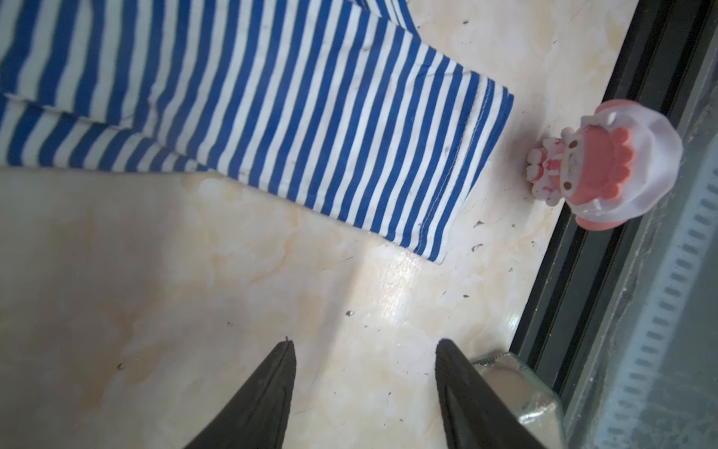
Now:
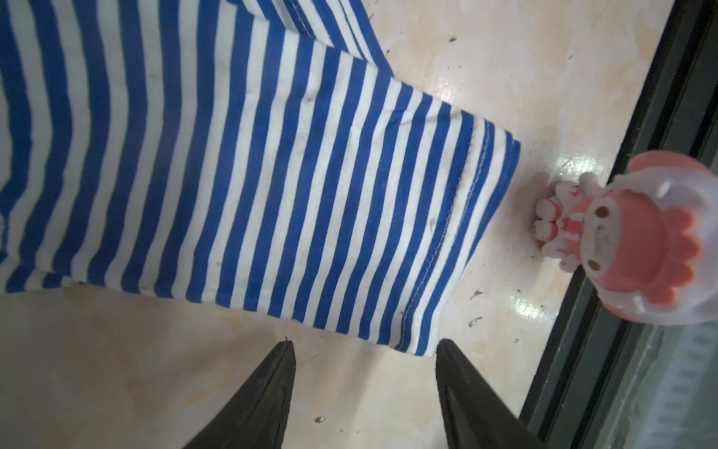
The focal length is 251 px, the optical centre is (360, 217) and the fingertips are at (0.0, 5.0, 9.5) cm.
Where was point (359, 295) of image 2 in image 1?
[389, 204]
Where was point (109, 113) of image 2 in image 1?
[233, 51]
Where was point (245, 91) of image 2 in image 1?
[322, 42]
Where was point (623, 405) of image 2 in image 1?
[603, 340]
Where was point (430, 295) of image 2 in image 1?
[442, 210]
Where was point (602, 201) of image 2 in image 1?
[574, 138]
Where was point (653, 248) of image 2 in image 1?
[605, 160]
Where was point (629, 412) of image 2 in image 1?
[608, 347]
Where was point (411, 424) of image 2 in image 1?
[421, 331]
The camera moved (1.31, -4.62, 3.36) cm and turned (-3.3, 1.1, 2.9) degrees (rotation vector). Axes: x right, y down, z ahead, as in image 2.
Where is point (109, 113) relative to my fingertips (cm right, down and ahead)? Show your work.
In image 1: (233, 51)
Lens distortion: small
Without the rotation = (233, 51) rotated by (3.3, -1.1, -2.9) degrees = (212, 35)
Parallax in x = 212 - 109 = 103 px
Pixels from centre = 212 - 360 = -148 px
Depth = (focal length × move right - pixels from centre × move ahead) / parallax = (251 × 1.31 - (-148) × 3.36) / 103 = (328.81 - (-497.28)) / 103 = 826.09 / 103 = 8.0 cm
Right of the camera ≈ -8.1 cm
Down from the camera ≈ -3.1 cm
Offset = (right, down, depth) - fingertips = (-8.1, -3.1, 8.0) - (0.0, 5.0, 9.5) = (-8.1, -8.1, -1.5) cm
Would closing now pinch that exact spot? no
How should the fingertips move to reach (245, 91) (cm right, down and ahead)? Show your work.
In image 1: (322, 42)
Lens distortion: small, but non-square pixels can throw off triangulation
Depth by eye ≈ 8.7 cm
Right of the camera ≈ -4.0 cm
Down from the camera ≈ -4.1 cm
Offset = (right, down, depth) - fingertips = (-4.0, -4.1, 8.7) - (0.0, 5.0, 9.5) = (-4.0, -9.1, -0.8) cm
Would closing now pinch that exact spot? no
